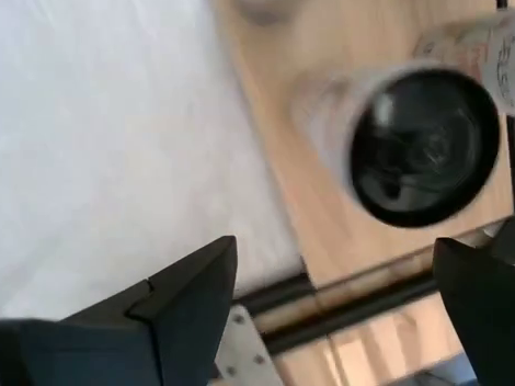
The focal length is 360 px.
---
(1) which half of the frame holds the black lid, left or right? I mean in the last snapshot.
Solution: right
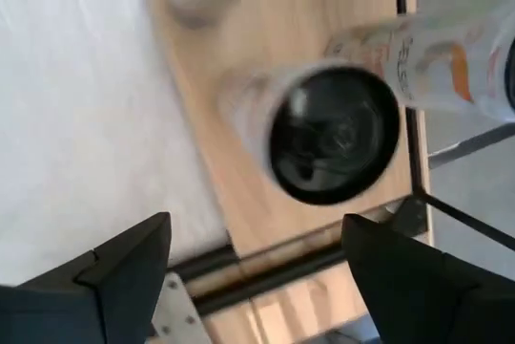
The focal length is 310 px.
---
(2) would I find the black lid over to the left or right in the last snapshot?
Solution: right
